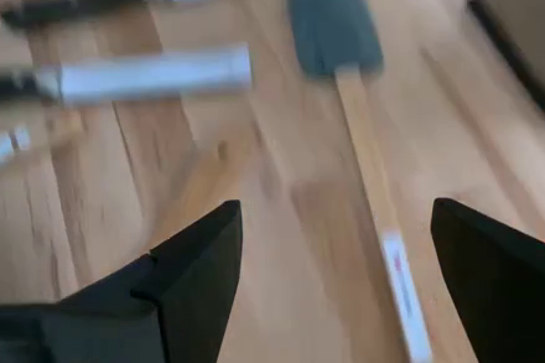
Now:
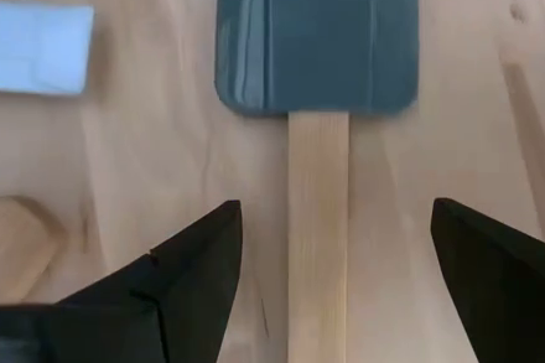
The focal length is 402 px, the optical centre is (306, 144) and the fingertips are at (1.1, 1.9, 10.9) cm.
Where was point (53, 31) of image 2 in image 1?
[234, 56]
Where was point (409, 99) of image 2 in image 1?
[381, 61]
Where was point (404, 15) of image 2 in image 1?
[371, 31]
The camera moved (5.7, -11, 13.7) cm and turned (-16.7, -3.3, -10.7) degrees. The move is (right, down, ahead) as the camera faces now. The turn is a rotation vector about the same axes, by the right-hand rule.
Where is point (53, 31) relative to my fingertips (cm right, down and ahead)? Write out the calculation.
In image 1: (234, 56)
Lens distortion: small
Without the rotation = (234, 56) rotated by (16.7, 3.3, 10.7) degrees = (282, -89)
Shift in x = 282 − 53 = 229 px
Pixels from centre = 282 − 306 = -24 px
Depth = (focal length × move right − pixels from centre × move ahead) ÷ shift = (402 × 5.7 − (-24) × 13.7) ÷ 229 = (2291.4 − (-328.8)) ÷ 229 = 2620.2 ÷ 229 = 11.4 cm
Right of the camera = (x − centre x) × depth ÷ focal length = (53 − 306) × 11.4 ÷ 402 = -7.2 cm
Down from the camera = (y − centre y) × depth ÷ focal length = (31 − 144) × 11.4 ÷ 402 = -3.2 cm
From the fingertips = (right, down, depth) − fingertips = (-7.2, -3.2, 11.4) − (1.1, 1.9, 10.9) = (-8.3, -5.1, 0.5) cm
Would closing now pinch that exact spot? no
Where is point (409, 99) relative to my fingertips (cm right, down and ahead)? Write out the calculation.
In image 1: (381, 61)
Lens distortion: small
Without the rotation = (381, 61) rotated by (16.7, 3.3, 10.7) degrees = (442, -54)
Shift in y = -54 − 99 = -153 px
Pixels from centre = -54 − 144 = -198 px
Depth = (focal length × move down − pixels from centre × move ahead) ÷ shift = (402 × (-11) − (-198) × 13.7) ÷ (-153) = (-4422 − (-2712.6)) ÷ (-153) = -1709.4 ÷ (-153) = 11.2 cm
Right of the camera = (x − centre x) × depth ÷ focal length = (409 − 306) × 11.2 ÷ 402 = 2.9 cm
Down from the camera = (y − centre y) × depth ÷ focal length = (99 − 144) × 11.2 ÷ 402 = -1.3 cm
From the fingertips = (right, down, depth) − fingertips = (2.9, -1.3, 11.2) − (1.1, 1.9, 10.9) = (1.8, -3.2, 0.3) cm
Would closing now pinch that exact spot? no
